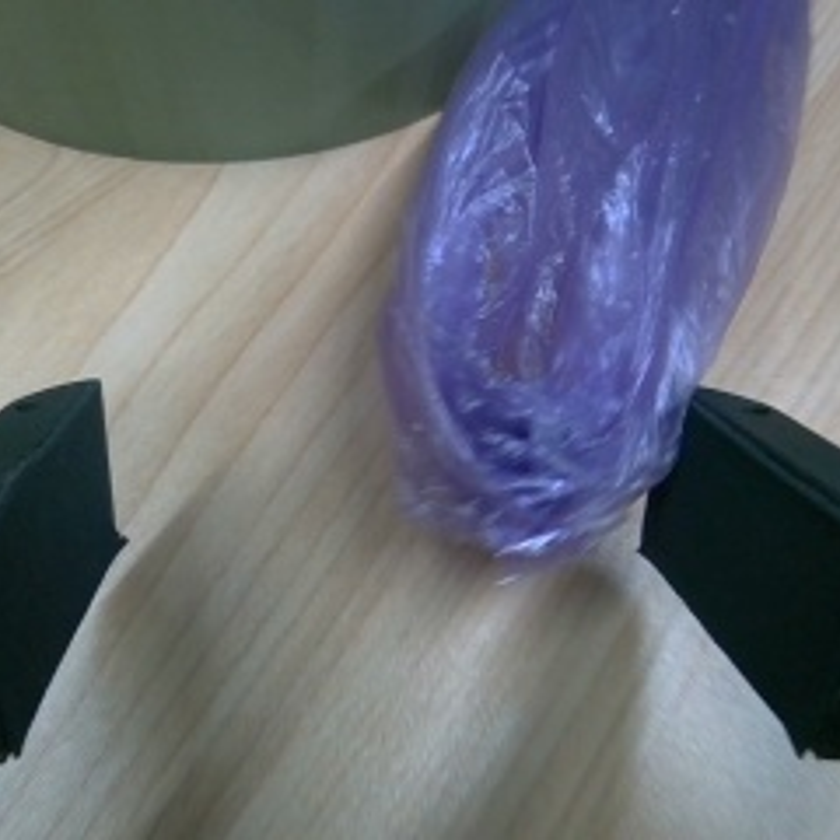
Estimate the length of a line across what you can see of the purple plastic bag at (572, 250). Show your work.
Physical span ~ 4.0 cm
Edges: (419, 200), (735, 305)
Apparent span = sqrt((735 - 419)**2 + (305 - 200)**2) = 333 px
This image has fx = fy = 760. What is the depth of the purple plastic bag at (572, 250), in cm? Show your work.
Distance from the camera = focal length * physical span / apparent span = 760 * 4.0 / 333 = 9.1 cm
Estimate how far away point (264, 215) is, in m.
0.142
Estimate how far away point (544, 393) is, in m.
0.081
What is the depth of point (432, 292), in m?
0.087
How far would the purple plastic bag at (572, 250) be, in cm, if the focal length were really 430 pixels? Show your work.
Distance from the camera = focal length * physical span / apparent span = 430 * 4.0 / 333 = 5.2 cm
